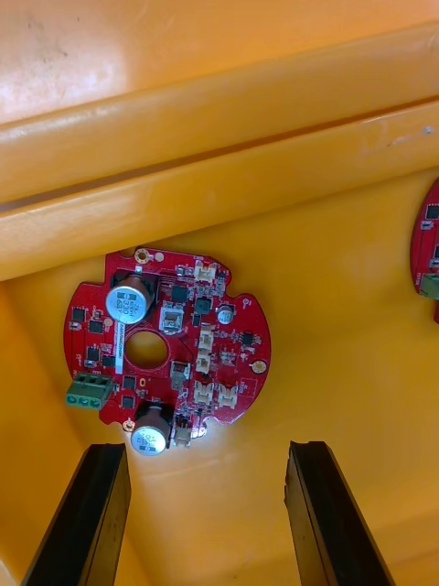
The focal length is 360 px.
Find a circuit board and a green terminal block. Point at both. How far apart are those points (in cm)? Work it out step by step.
Circuit board: pixel (219, 354), depth ≈ 15.6 cm
Green terminal block: pixel (84, 389), depth ≈ 15.4 cm
Gap across the image ≈ 6.0 cm
Depth gap = 15.6 − 15.4 = 0.2 cm
Total distance = √(gap across the image² + depth gap²) = √(6.0² + 0.2²) = 6.0 cm
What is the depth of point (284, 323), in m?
0.170
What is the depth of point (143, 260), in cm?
14.5
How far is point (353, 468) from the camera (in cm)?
20.7
